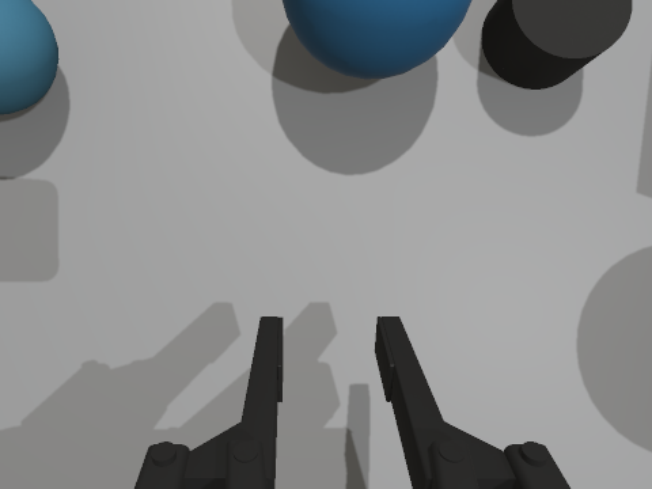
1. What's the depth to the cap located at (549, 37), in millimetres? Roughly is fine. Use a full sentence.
The cap located at (549, 37) is at a depth of 162 millimetres.
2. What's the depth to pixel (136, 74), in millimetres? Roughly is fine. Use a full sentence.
Pixel (136, 74) is at a depth of 177 millimetres.
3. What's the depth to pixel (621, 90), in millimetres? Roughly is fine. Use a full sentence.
Pixel (621, 90) is at a depth of 189 millimetres.
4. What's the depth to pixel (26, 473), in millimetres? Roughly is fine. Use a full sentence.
Pixel (26, 473) is at a depth of 164 millimetres.
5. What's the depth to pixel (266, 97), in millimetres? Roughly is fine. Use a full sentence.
Pixel (266, 97) is at a depth of 180 millimetres.
